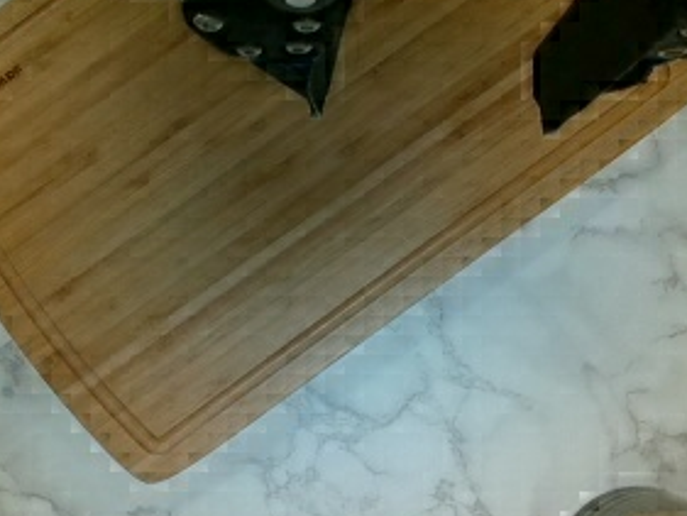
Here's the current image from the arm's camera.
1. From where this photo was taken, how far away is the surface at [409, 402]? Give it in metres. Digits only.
0.441
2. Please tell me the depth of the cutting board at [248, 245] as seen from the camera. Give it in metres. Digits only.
0.435
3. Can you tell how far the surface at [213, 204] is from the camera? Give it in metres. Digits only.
0.436
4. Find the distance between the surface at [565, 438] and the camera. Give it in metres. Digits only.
0.440
